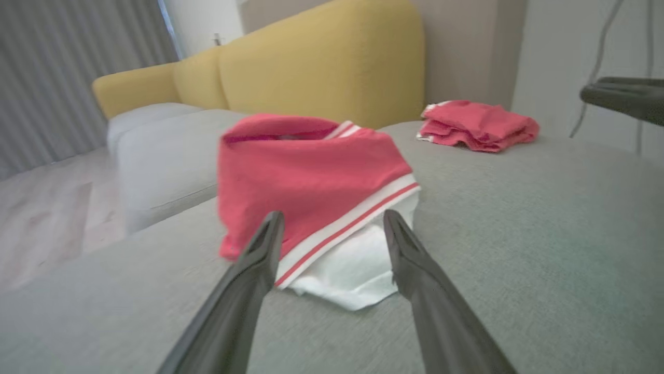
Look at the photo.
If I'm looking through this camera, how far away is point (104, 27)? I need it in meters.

2.441 meters

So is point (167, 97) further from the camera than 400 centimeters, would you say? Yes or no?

no

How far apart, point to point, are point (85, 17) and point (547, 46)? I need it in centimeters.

373.1 centimeters

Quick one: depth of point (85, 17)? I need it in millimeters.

2327 millimeters

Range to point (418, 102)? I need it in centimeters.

82.8 centimeters

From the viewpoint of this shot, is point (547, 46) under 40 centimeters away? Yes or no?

no

